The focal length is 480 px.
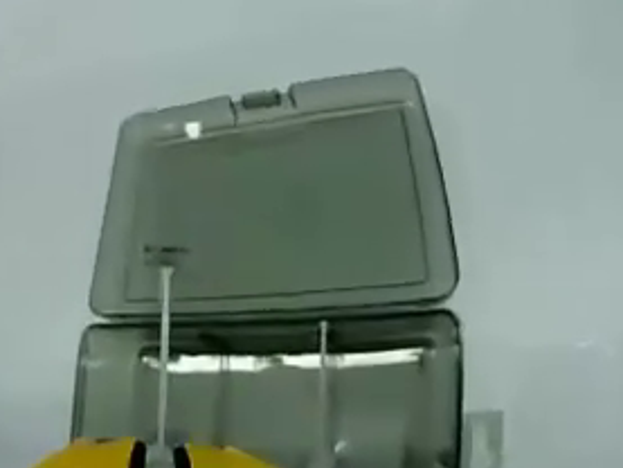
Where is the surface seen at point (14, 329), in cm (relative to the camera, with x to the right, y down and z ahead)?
(-18.0, 6.2, 24.9)

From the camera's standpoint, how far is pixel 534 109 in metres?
0.24

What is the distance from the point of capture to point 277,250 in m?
0.21

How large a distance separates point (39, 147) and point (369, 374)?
0.882 ft

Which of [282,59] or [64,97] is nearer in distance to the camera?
[282,59]

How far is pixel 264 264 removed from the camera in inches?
8.33

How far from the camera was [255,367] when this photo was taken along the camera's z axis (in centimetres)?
22.0

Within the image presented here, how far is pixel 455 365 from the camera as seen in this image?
0.17 meters

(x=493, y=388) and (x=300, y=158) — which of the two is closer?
(x=493, y=388)

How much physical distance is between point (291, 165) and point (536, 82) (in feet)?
0.52

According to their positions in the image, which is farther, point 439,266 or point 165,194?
point 165,194

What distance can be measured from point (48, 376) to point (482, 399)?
0.763 feet

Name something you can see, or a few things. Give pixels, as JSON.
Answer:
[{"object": "divider", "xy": [163, 358]}]

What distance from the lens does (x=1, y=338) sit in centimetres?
24.9

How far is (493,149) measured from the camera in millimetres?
240

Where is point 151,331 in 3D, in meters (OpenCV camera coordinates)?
(-0.070, 0.045, 0.202)

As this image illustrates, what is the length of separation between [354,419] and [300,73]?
19.5cm

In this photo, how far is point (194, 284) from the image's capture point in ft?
0.69
